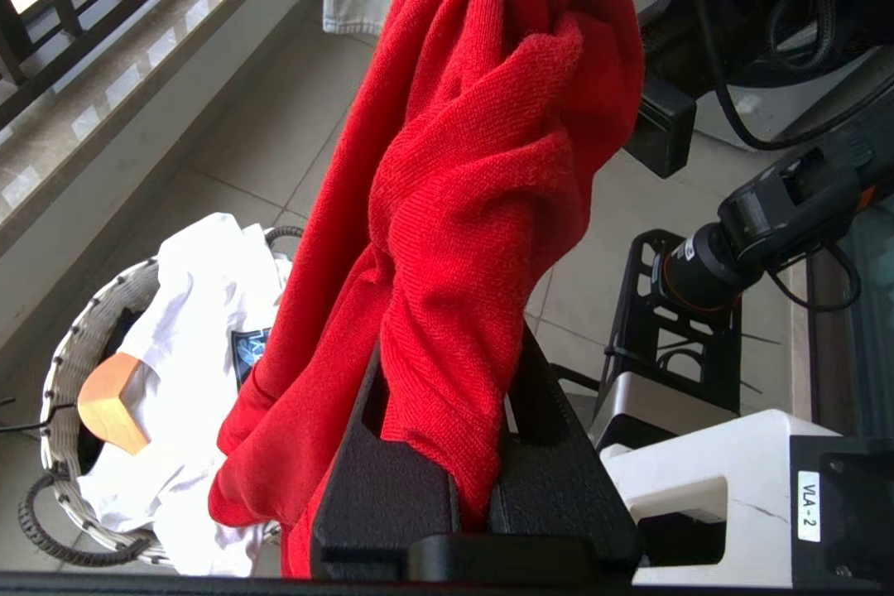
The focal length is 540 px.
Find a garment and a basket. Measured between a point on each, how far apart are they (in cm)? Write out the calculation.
Garment: pixel (195, 332), depth ≈ 64.7 cm
Basket: pixel (129, 292), depth ≈ 68.3 cm
Gap across the image ≈ 11.0 cm
Depth gap = 68.3 − 64.7 = 3.6 cm
Total distance = √(gap across the image² + depth gap²) = √(11.0² + 3.6²) = 11.6 cm
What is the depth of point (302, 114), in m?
1.307
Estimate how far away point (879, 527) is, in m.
0.293
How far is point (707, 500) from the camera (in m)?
0.418
